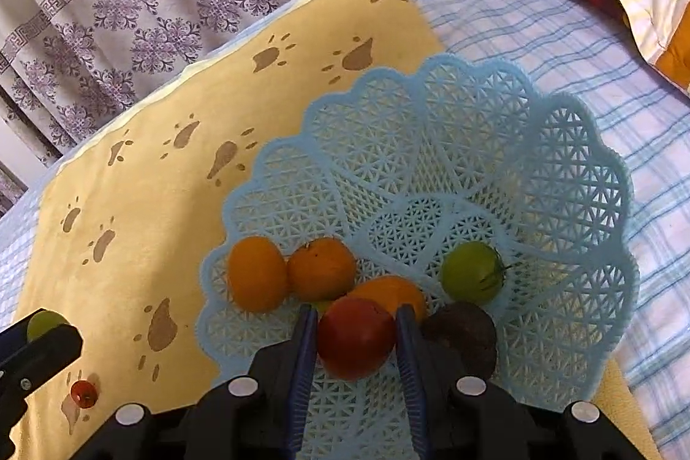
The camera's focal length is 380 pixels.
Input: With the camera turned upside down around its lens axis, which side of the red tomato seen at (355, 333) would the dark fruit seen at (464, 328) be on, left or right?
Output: left
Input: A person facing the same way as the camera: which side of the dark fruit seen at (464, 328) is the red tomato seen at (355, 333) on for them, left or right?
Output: left
